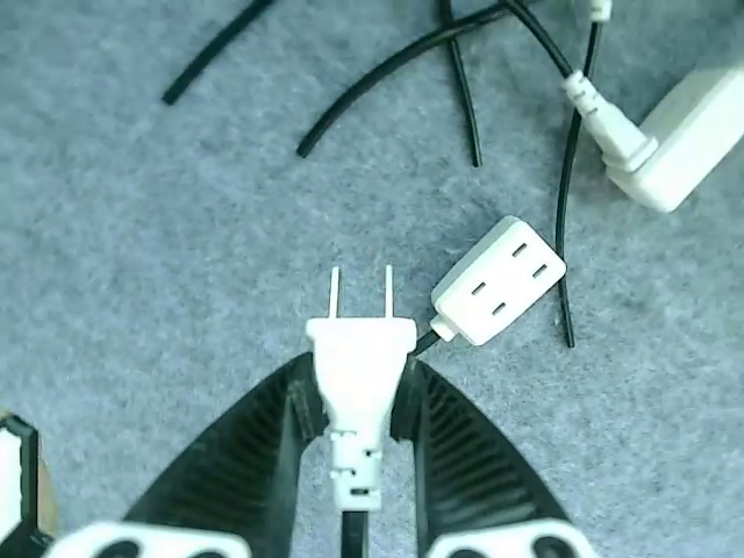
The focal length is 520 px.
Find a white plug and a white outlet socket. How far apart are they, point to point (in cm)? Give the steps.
White plug: at (358, 373), depth ≈ 12.0 cm
White outlet socket: at (499, 284), depth ≈ 19.7 cm
Offset in the image plane ≈ 5.3 cm
Depth offset = 19.7 - 12.0 = 7.7 cm
Total distance = √(offset in the image plane² + depth offset²) = √(5.3² + 7.7²) = 9.3 cm
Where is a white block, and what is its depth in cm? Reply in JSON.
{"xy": [693, 127], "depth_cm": 17.4}
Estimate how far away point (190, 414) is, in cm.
23.8
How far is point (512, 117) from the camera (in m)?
0.201
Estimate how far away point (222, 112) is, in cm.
20.0
